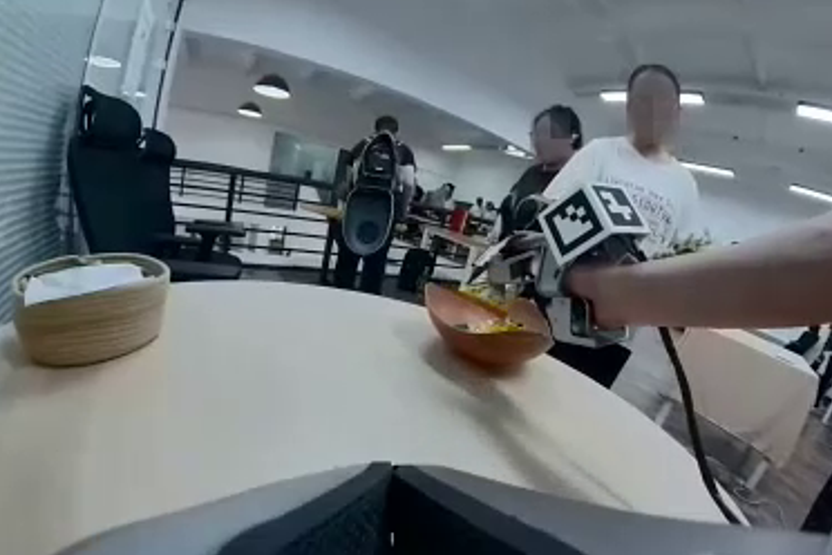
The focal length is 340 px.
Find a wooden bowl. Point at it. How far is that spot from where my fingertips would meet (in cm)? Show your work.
Where the fingertips would meet: pixel (409, 458), depth ≈ 11.0 cm
Wooden bowl: pixel (499, 350), depth ≈ 50.0 cm
Forward = object depth − fingertip depth = 50.0 − 11.0 = 39.0 cm
Right of the fingertips ≈ 16.7 cm
Down from the fingertips ≈ 1.9 cm
Total distance = √(forward² + right² + down²) = √(39.0² + 16.7² + 1.9²) = 42.5 cm
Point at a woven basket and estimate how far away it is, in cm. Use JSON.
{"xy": [110, 323], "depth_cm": 32.5}
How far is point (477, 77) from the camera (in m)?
3.470
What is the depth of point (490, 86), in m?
3.591
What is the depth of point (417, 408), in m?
0.402
